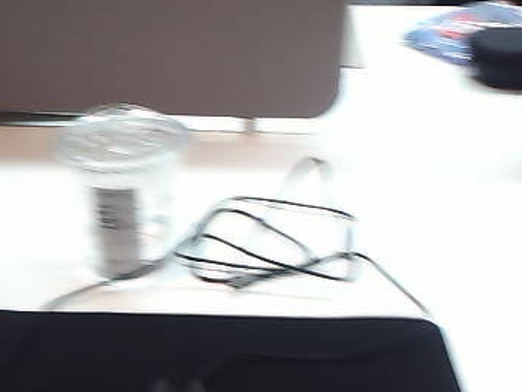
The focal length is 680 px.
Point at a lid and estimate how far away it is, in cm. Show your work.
Pixel: (118, 138)
Edges: (60, 137), (186, 137)
Size in pixels = 186 - 60 = 126 px
Real size ≈ 8.7 cm
Depth = focal length · real size / size in pixels = 680 · 8.7 / 126 = 47.0 cm
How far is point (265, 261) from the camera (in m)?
0.492
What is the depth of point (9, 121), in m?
0.799
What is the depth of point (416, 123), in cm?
79.6
